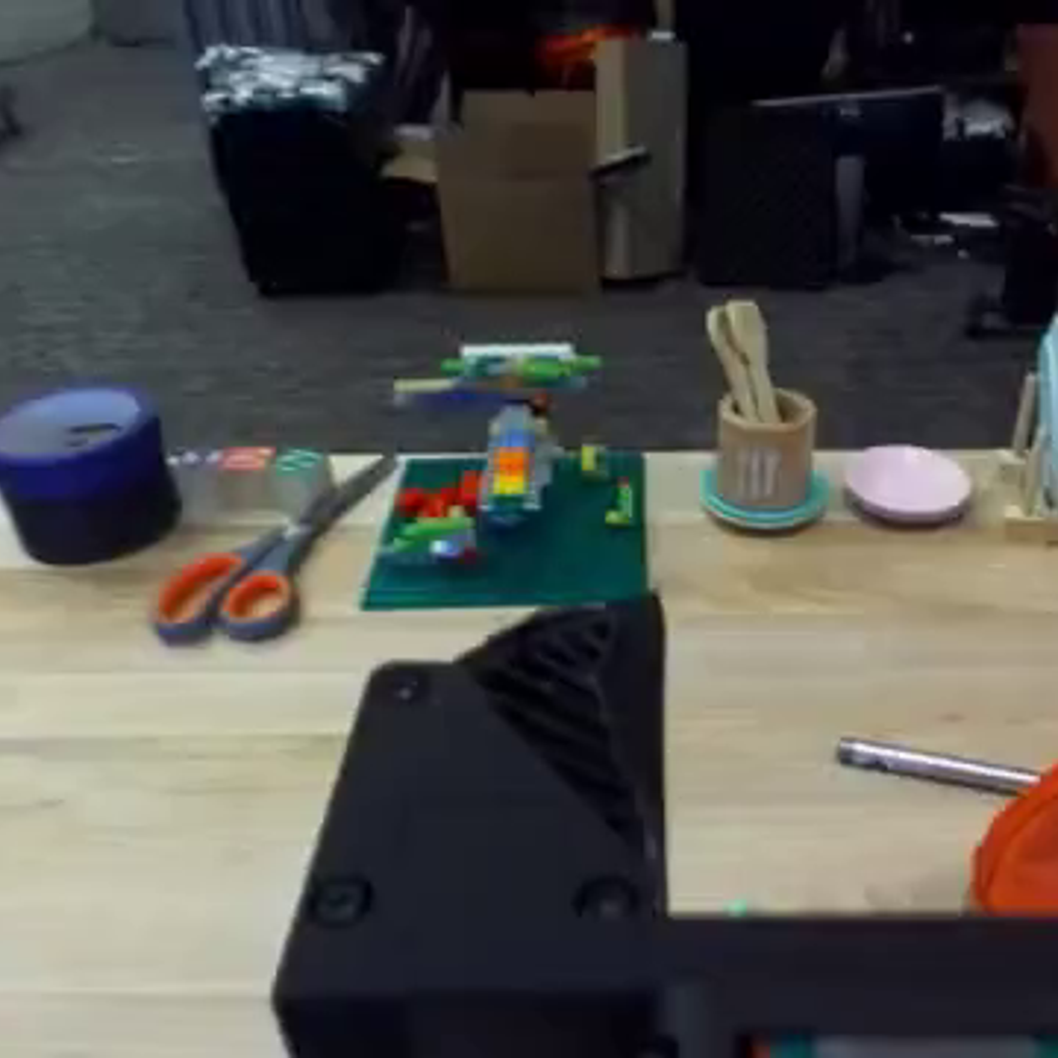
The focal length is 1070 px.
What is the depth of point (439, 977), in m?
0.096
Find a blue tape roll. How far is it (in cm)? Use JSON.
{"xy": [72, 451], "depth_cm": 60.6}
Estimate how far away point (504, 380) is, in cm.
61.6
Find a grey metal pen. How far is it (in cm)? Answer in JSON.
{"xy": [868, 753], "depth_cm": 49.3}
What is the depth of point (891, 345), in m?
2.905
